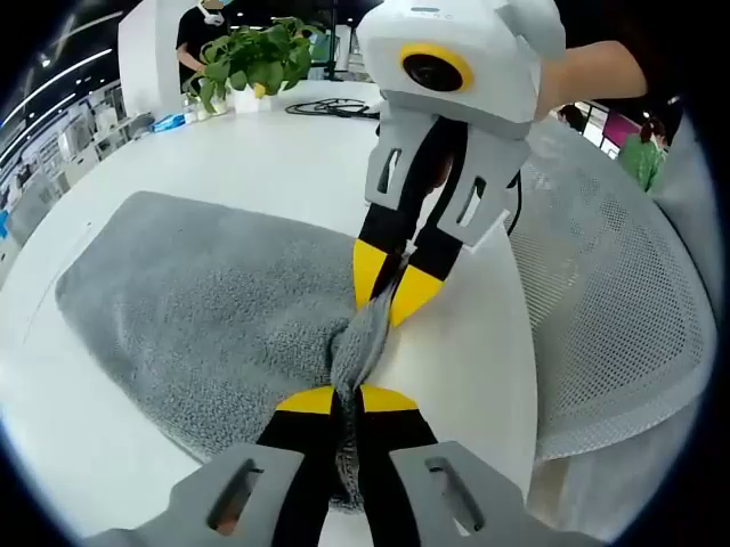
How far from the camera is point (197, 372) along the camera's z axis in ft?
0.335

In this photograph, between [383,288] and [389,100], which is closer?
[389,100]

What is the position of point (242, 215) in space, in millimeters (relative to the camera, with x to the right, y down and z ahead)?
(-102, -54, 192)

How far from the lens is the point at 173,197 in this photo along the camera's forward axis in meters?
0.210

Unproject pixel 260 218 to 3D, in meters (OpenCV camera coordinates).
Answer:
(-0.083, -0.051, 0.192)

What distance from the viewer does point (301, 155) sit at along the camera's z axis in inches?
12.09

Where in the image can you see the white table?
(274, 160)

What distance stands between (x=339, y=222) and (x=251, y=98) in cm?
58.2

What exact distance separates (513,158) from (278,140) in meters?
0.377

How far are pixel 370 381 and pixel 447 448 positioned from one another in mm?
76

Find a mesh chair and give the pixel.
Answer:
(615,319)

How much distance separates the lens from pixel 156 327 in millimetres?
112

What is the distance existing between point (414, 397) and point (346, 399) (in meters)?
0.043

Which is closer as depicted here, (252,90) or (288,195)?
(288,195)

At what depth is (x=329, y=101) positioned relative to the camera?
1.969 feet

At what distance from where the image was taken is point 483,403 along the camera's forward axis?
121 mm

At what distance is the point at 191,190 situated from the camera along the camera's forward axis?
24.0 centimetres

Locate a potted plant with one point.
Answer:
[257, 63]

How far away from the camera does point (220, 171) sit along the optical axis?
27.2 centimetres

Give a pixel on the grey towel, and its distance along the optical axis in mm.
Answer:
(205,319), 124 mm

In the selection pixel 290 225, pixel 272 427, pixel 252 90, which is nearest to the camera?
pixel 272 427
